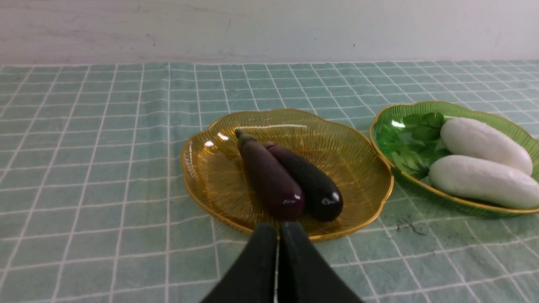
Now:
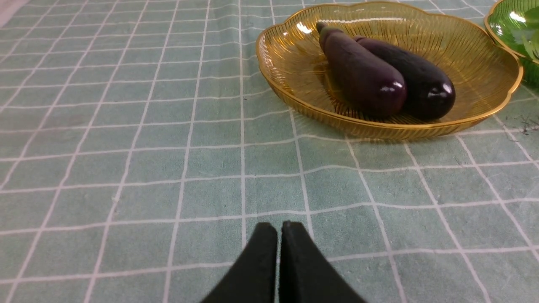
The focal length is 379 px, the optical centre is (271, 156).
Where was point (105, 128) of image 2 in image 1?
[36, 239]
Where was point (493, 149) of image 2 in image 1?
[373, 246]
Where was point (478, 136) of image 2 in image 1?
[362, 235]
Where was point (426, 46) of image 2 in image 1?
[327, 146]
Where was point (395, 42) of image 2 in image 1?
[301, 142]
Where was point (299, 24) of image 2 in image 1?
[220, 131]
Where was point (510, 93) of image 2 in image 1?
[385, 200]
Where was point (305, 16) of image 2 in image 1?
[226, 123]
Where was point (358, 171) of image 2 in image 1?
hidden
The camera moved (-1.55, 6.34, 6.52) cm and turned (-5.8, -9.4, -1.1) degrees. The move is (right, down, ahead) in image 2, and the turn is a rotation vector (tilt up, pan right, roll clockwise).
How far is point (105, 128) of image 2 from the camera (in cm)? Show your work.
Same point in image 1: (36, 239)
Lens distortion: small
Corrected for the turn = (36, 239) rotated by (5.8, 9.4, 1.1) degrees = (117, 191)
Shift in y = 191 - 128 = 63 px
Pixels from centre = 191 - 156 = 35 px
Depth = (focal length · move down - pixels from centre · move ahead) / shift = (379 · 6.34 - 35 · 6.52) / 63 = (2402.86 - 228.2) / 63 = 2174.66 / 63 = 34.5 cm
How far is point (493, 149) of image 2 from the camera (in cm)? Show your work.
Same point in image 1: (373, 246)
Lens distortion: small
Corrected for the turn = (373, 246) rotated by (5.8, 9.4, 1.1) degrees = (439, 213)
Shift in y = 213 - 149 = 64 px
Pixels from centre = 213 - 156 = 57 px
Depth = (focal length · move down - pixels from centre · move ahead) / shift = (379 · 6.34 - 57 · 6.52) / 64 = (2402.86 - 371.64) / 64 = 2031.22 / 64 = 31.7 cm
